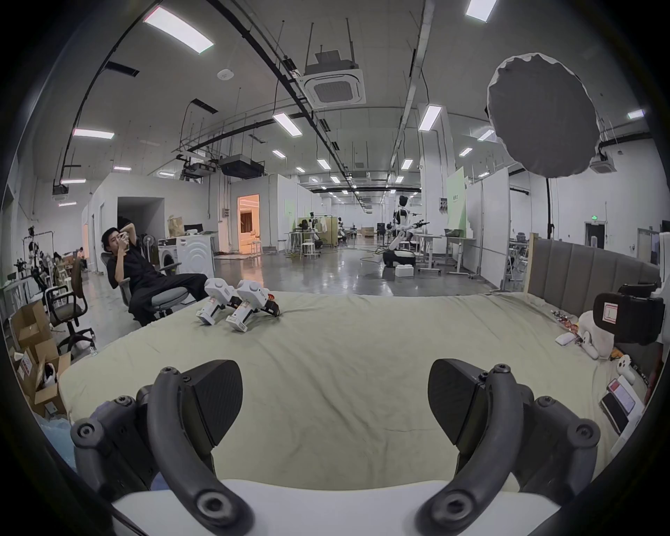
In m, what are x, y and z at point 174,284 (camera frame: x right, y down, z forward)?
(-1.271, 0.129, 1.220)

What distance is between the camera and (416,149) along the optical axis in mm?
5633

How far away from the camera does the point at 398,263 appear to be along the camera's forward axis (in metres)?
3.855

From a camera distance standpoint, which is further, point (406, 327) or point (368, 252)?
point (368, 252)

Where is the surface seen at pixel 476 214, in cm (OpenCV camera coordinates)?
(261.0, -100.9, 297.1)

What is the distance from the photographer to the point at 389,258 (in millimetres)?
3969

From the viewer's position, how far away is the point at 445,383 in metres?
0.080

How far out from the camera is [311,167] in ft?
23.942

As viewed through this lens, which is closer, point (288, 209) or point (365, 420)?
point (365, 420)

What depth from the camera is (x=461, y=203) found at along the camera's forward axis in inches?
125.74

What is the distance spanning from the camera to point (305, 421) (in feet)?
0.989

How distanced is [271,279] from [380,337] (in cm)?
321.3

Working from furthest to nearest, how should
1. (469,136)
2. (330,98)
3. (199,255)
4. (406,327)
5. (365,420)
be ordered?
(469,136)
(330,98)
(199,255)
(406,327)
(365,420)

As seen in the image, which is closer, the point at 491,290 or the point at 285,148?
the point at 491,290

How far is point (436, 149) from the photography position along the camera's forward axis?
4860mm

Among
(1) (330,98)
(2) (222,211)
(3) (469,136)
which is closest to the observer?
(1) (330,98)

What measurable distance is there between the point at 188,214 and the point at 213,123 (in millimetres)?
3339

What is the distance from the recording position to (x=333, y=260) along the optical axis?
5.125m

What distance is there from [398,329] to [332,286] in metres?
2.401

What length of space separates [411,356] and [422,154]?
6.460 metres

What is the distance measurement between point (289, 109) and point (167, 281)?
16.631ft

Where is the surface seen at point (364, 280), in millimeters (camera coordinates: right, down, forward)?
(481, 199, 3289)

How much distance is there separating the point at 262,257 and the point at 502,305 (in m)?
6.174
